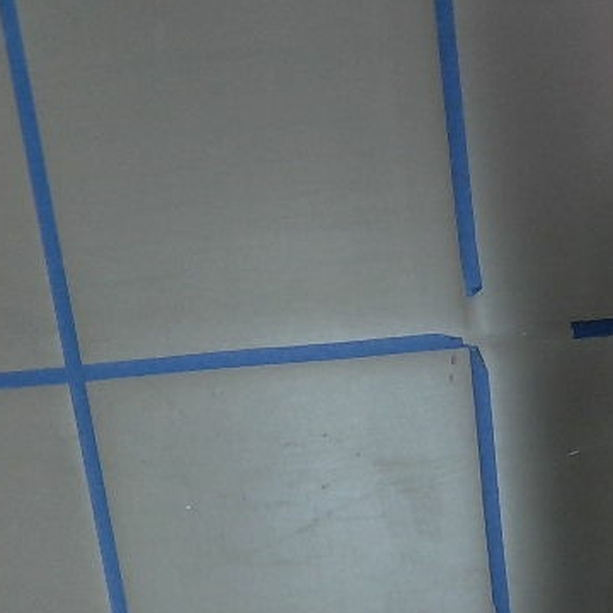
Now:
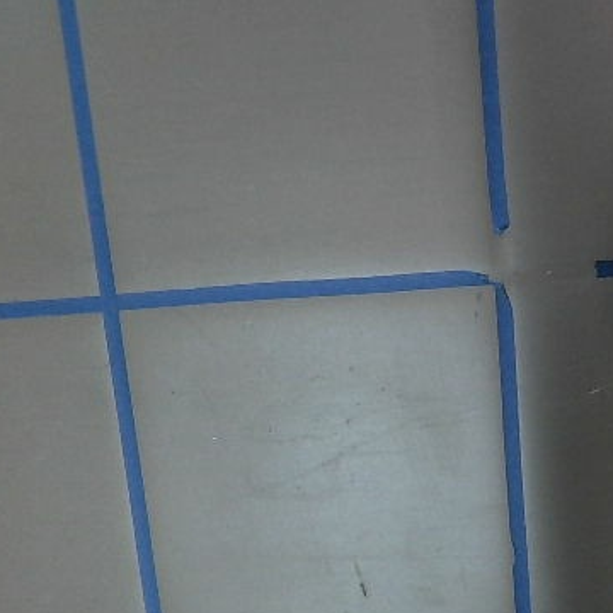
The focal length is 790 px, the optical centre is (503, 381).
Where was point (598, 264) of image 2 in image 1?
[574, 325]
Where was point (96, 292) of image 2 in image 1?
[61, 363]
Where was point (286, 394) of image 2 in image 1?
[260, 461]
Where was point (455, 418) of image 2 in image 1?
[432, 482]
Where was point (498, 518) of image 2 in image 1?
[478, 581]
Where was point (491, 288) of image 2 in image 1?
[465, 351]
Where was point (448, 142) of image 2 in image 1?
[417, 204]
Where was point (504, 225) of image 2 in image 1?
[477, 287]
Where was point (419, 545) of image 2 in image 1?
[400, 609]
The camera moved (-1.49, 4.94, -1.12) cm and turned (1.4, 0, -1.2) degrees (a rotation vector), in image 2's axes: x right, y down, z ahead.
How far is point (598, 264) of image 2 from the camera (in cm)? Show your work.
Same point in image 1: (574, 325)
Lens distortion: small
With the camera's turn undone = (574, 325) rotated by (-1.4, 0, 1.2) degrees = (575, 346)
Disparity in y = 346 - 264 = 82 px
Pixels from centre = 346 - 381 = -35 px
Depth = (focal length * move down - pixels from centre * move ahead) / disparity = (790 * 4.94 - (-35) * (-1.12)) / 82 = (3902.6 - 39.2) / 82 = 3863.4 / 82 = 47.1 cm
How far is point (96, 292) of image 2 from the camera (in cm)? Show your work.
Same point in image 1: (61, 363)
Lens distortion: small
With the camera's turn undone = (61, 363) rotated by (-1.4, 0, 1.2) degrees = (61, 373)
Disparity in y = 373 - 292 = 81 px
Pixels from centre = 373 - 381 = -8 px
Depth = (focal length * move down - pixels from centre * move ahead) / disparity = (790 * 4.94 - (-8) * (-1.12)) / 81 = (3902.6 - 8.96) / 81 = 3893.64 / 81 = 48.1 cm
